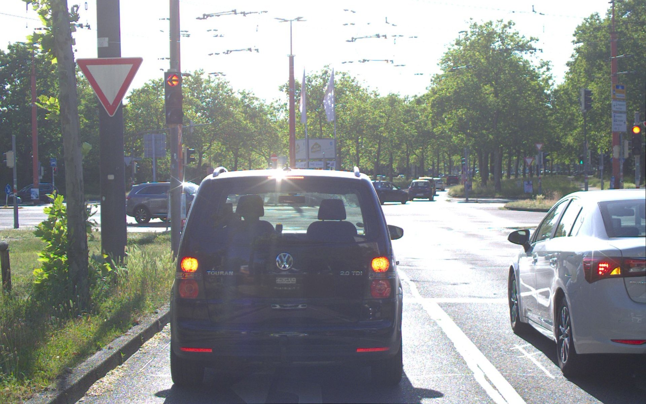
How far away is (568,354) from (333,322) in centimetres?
235

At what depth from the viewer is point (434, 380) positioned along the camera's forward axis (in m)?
8.80

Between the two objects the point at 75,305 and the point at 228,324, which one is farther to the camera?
the point at 75,305

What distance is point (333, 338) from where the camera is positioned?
314 inches

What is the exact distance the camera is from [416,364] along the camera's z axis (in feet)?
32.3

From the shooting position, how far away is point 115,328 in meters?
10.9

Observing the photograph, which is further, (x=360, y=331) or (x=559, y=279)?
(x=559, y=279)

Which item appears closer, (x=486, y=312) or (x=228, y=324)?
(x=228, y=324)

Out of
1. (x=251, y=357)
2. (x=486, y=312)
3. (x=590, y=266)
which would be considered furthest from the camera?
(x=486, y=312)

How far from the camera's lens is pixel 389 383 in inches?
334

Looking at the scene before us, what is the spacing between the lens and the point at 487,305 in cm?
1463

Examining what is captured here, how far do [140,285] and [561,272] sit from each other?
5.95 meters

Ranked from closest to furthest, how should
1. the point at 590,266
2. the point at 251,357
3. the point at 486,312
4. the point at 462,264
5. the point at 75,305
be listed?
the point at 251,357 < the point at 590,266 < the point at 75,305 < the point at 486,312 < the point at 462,264

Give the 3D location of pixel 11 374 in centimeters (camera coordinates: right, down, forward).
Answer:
(-220, 124, 819)

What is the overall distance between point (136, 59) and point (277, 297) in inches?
283

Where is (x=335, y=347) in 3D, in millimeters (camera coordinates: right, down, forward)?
(105, 1036, 8047)

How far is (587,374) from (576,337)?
36 centimetres

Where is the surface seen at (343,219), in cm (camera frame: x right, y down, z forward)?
(16, 15, 807)

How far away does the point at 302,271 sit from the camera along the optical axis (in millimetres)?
7983

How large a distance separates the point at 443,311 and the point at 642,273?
5.65 meters

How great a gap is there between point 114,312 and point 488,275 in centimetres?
874

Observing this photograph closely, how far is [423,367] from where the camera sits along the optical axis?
9.65 metres

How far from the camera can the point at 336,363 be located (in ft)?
26.1
